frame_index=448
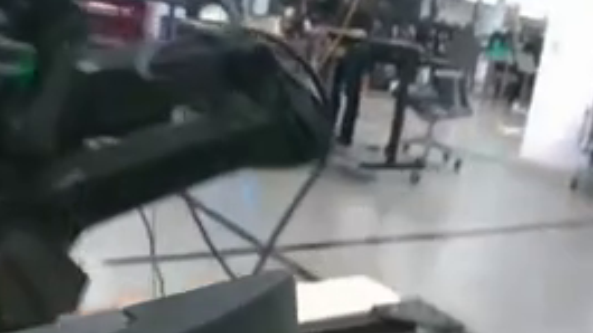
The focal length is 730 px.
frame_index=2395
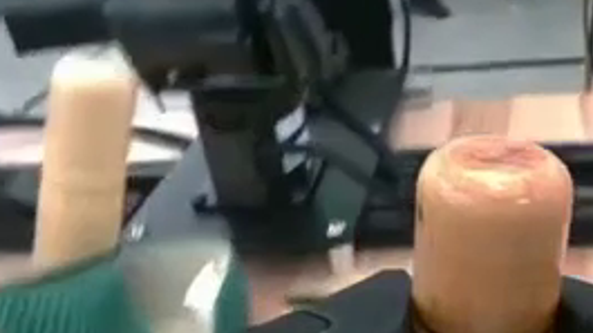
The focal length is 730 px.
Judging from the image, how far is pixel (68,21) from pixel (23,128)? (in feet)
0.5ft
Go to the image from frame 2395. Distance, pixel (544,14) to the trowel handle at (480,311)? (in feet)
10.5ft
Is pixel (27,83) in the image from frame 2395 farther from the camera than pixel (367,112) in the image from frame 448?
No
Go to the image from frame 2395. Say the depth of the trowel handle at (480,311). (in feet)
0.3ft
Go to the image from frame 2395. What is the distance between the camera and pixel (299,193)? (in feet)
1.3ft
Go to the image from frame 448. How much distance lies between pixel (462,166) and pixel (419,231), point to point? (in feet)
6.2ft
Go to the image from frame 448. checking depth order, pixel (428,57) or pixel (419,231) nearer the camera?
Pixel (419,231)
